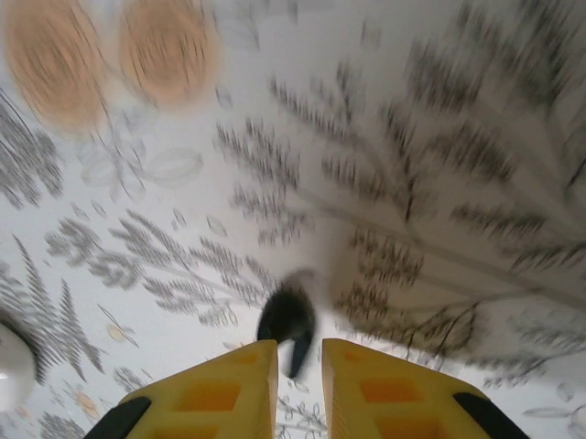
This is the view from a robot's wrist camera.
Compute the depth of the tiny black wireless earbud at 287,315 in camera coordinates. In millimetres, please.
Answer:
106 millimetres
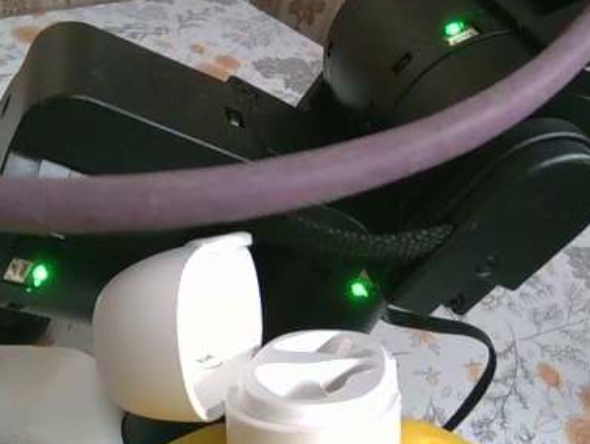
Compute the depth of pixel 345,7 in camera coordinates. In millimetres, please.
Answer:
171 millimetres
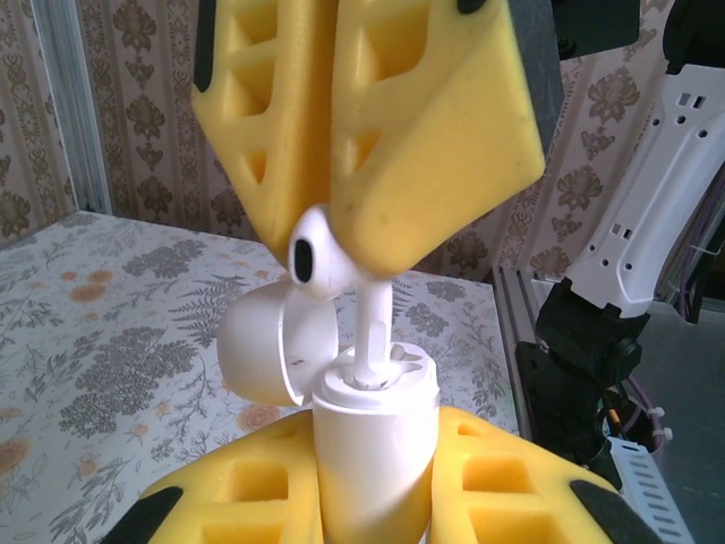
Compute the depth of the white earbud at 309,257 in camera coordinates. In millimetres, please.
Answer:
64 millimetres
